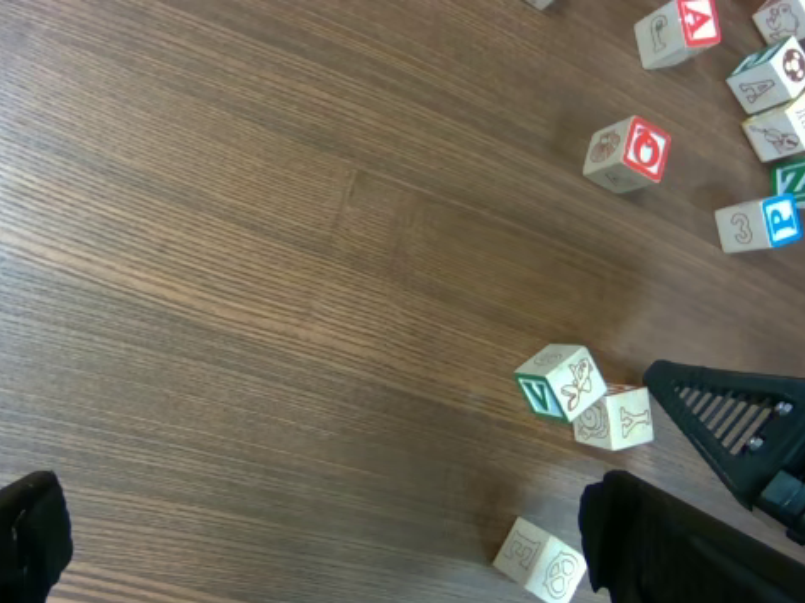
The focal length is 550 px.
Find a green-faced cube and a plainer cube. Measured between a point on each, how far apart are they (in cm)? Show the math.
Green-faced cube: at (561, 381), depth: about 28.4 cm
Plainer cube: at (616, 417), depth: about 29.3 cm
Difference across the image: about 3.9 cm
Depth difference = 29.3 - 28.4 = 0.9 cm
Total distance = sqrt(difference across the image^2 + depth difference^2) = sqrt(3.9^2 + 0.9^2) = 4.0 cm
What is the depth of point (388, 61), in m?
0.294
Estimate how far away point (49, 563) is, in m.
0.091
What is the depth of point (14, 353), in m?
0.235
